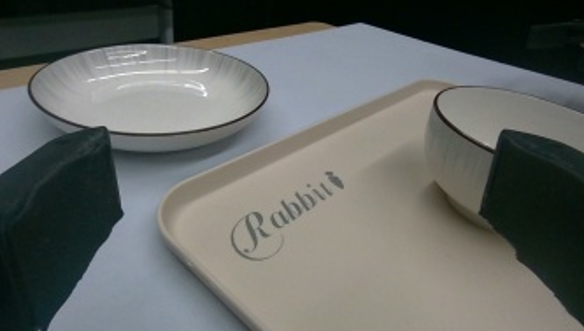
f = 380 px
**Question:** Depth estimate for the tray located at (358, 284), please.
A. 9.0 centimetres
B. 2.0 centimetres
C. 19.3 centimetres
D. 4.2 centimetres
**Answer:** C

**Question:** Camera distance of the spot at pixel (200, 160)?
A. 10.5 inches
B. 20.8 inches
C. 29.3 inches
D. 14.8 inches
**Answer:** A

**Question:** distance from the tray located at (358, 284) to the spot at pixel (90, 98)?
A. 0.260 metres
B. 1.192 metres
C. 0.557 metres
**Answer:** A

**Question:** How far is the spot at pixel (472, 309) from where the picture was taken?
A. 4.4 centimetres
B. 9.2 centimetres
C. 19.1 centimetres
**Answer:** C

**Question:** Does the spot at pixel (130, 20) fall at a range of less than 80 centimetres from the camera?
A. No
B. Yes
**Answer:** A

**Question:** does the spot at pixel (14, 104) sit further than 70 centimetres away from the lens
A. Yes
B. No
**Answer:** B

